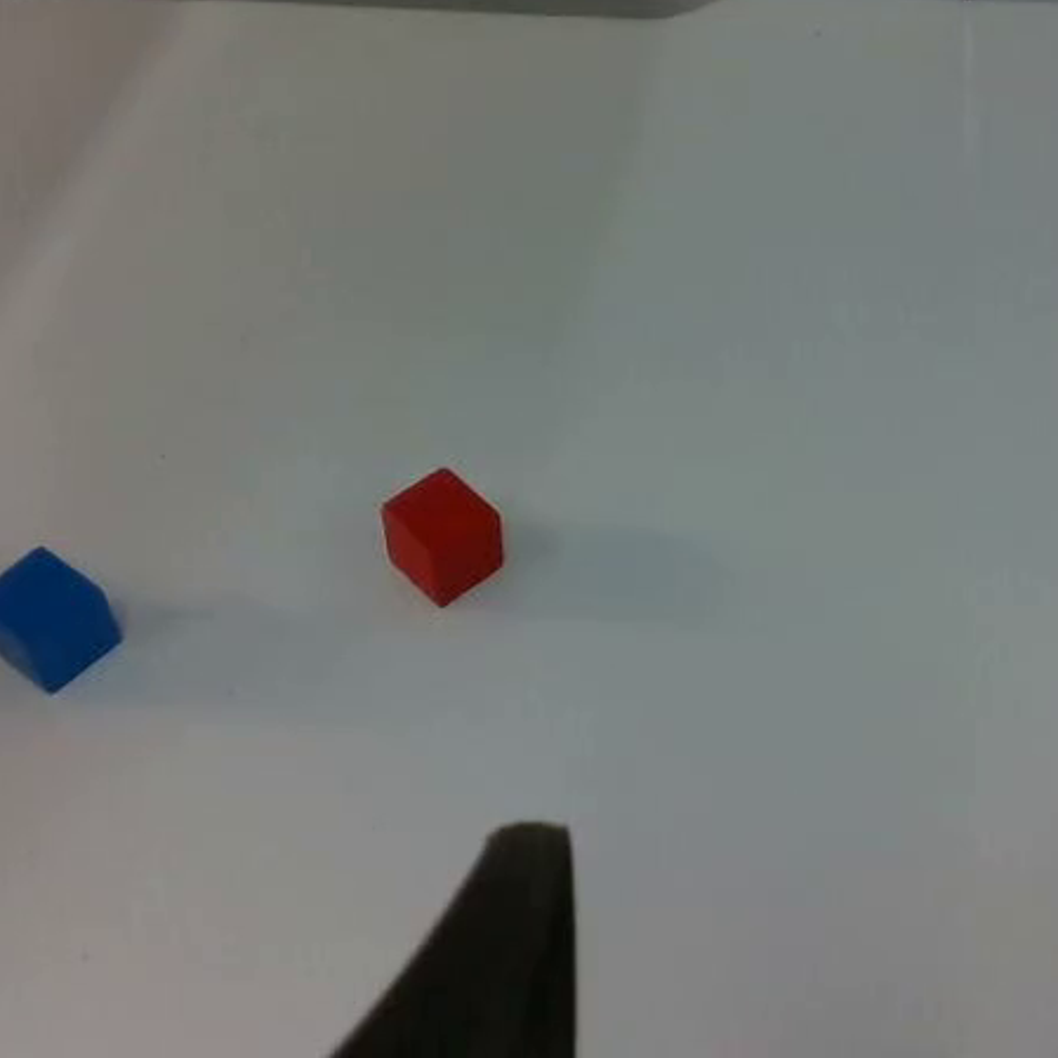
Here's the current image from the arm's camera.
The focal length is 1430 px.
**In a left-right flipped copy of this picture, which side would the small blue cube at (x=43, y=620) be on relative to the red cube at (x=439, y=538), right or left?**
right

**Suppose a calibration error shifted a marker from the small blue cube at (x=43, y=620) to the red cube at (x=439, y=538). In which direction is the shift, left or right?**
right

